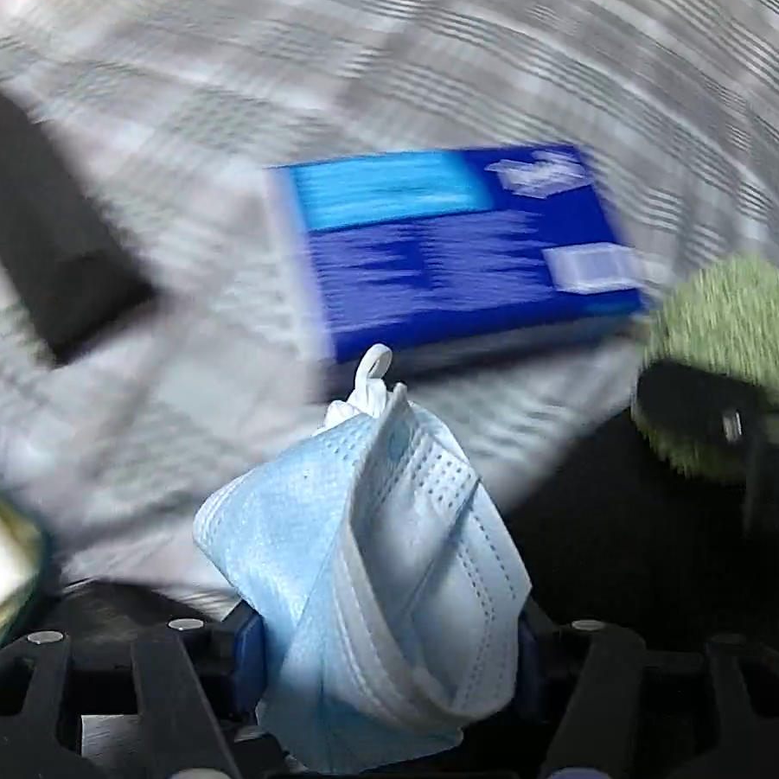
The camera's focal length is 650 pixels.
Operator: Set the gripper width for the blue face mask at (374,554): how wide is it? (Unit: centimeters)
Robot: Width-wise, the blue face mask at (374,554) comes in at 5.4 centimeters.
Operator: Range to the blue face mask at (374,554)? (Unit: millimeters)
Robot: From where the picture was taken, the blue face mask at (374,554) is about 120 millimeters away.
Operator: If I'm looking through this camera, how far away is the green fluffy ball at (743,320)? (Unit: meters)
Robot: From the lens, the green fluffy ball at (743,320) is about 0.158 meters away.
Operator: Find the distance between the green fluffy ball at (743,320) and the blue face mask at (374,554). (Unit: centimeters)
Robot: Going straight from the green fluffy ball at (743,320) to the blue face mask at (374,554) covers 12.1 centimeters.
